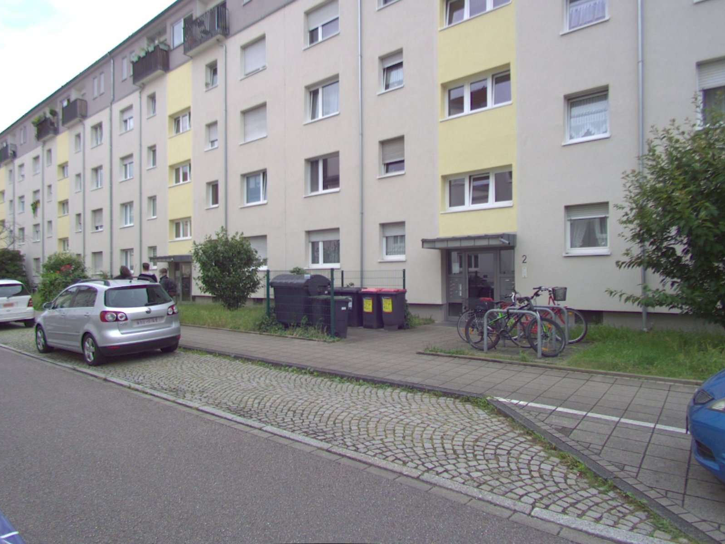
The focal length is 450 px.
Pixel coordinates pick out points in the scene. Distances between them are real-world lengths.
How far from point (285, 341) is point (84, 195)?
26.8m

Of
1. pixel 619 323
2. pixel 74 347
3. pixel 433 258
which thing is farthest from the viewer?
pixel 433 258

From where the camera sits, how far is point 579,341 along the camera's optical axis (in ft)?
30.4

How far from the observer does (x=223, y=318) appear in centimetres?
1271

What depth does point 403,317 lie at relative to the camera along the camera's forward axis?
1183 cm

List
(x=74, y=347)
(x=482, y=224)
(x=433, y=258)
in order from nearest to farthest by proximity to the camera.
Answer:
(x=74, y=347), (x=482, y=224), (x=433, y=258)

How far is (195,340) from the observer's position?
10.6 meters

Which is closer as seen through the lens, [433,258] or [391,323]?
[391,323]

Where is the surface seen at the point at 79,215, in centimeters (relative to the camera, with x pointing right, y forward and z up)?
(-1967, 3016, 385)

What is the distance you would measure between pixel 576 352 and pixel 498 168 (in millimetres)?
5740

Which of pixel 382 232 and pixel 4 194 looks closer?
pixel 382 232

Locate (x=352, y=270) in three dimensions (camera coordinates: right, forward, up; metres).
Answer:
(-0.36, 15.80, 0.04)

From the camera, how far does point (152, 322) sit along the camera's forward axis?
27.9ft

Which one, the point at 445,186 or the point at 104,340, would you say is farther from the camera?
the point at 445,186

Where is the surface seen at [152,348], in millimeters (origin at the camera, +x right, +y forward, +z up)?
(-4026, 8428, -1433)

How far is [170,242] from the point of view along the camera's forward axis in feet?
76.2

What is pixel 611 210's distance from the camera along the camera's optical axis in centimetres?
1131

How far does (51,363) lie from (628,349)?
1081cm

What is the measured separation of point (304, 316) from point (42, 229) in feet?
112

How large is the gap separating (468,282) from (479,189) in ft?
14.3

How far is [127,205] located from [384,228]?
18698 millimetres

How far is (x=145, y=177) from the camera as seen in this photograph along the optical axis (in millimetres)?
24552

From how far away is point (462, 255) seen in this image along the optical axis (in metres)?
13.7
